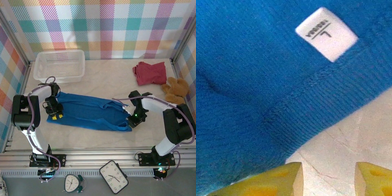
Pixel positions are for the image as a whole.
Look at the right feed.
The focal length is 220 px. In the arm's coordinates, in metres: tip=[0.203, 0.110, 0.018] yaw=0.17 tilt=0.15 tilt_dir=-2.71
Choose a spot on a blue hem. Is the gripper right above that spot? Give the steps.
Blue hem: at (316, 99)
Spot straight below the gripper: (331, 154)
Offset right in the picture ≈ -0.006 m
Offset up in the picture ≈ 0.031 m
Picture right, in the arm's axes = (cos(yaw), sin(yaw)) = (cos(0.17), sin(0.17)) = (0.986, 0.169)
Picture up, in the arm's axes = (-sin(yaw), cos(yaw)) = (-0.169, 0.986)
Move = offset right × picture right + offset up × picture up = -0.006 × (0.986, 0.169) + 0.031 × (-0.169, 0.986) = (-0.011, 0.030) m
New position = tip + move = (0.203, 0.110) + (-0.011, 0.030) = (0.192, 0.140) m
Distance to move = √((-0.011)² + 0.030²) = 0.032 m
Lined up (within 0.02 m)? 0.032 ≥ 0.02, so no
